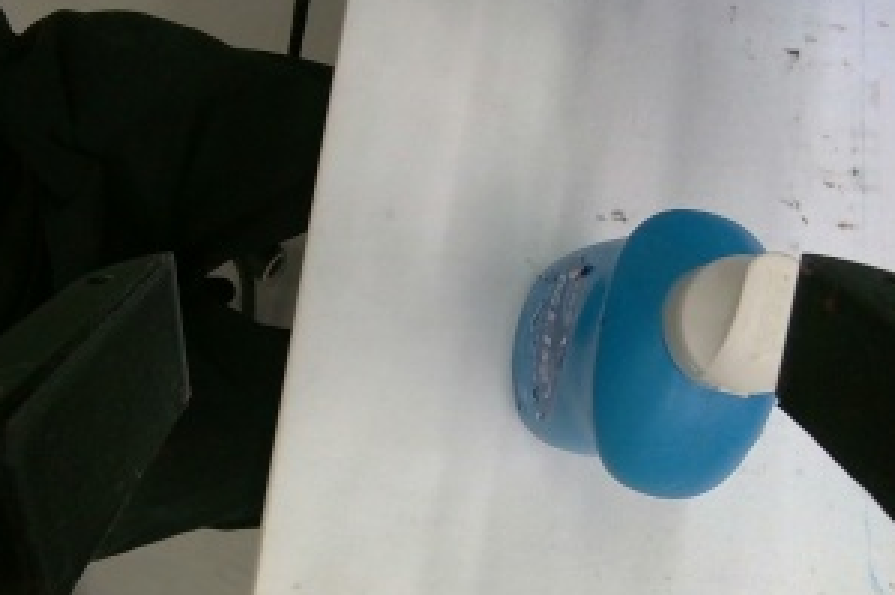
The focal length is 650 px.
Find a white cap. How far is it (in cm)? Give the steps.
Position in the image: (731, 321)
Edges: (713, 387), (739, 255)
Span in pixels = √((739 − 713)² + (387 − 255)²) = 135 px
Physical span ≈ 3.2 cm
Distance from the camera = focal length × physical span ÷ span in pixels = 650 × 3.2 ÷ 135 = 15.4 cm
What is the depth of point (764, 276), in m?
0.15
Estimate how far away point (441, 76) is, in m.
0.37
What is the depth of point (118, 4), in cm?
108.0
